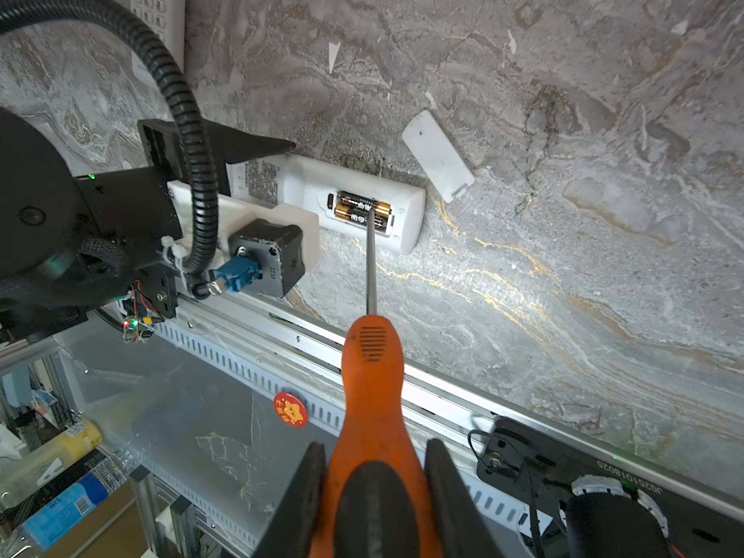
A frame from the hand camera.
<question>depth from camera for the screwdriver
[A] 0.179m
[B] 0.102m</question>
<answer>[B] 0.102m</answer>
<question>Across, is the cover plate bigger than 0.01m?
[A] Yes
[B] No</question>
<answer>[A] Yes</answer>
<question>How far from the camera would you say the cover plate is?
[A] 0.311m
[B] 0.221m</question>
<answer>[B] 0.221m</answer>
<question>How long would the cover plate be if I held it up to a ruler?
[A] 0.011m
[B] 0.034m
[C] 0.059m
[D] 0.020m</question>
<answer>[C] 0.059m</answer>
